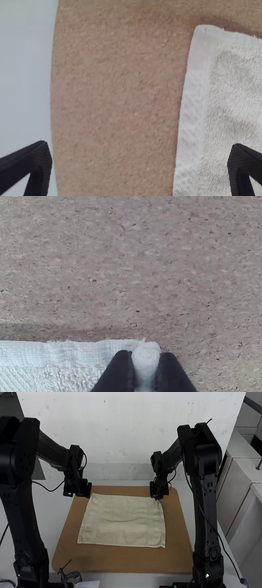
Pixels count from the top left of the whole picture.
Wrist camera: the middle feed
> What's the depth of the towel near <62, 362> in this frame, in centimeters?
The depth is 10.4 cm.
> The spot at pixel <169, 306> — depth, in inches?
Depth: 4.1 in.
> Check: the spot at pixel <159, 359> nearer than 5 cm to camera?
no
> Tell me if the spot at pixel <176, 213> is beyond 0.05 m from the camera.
yes
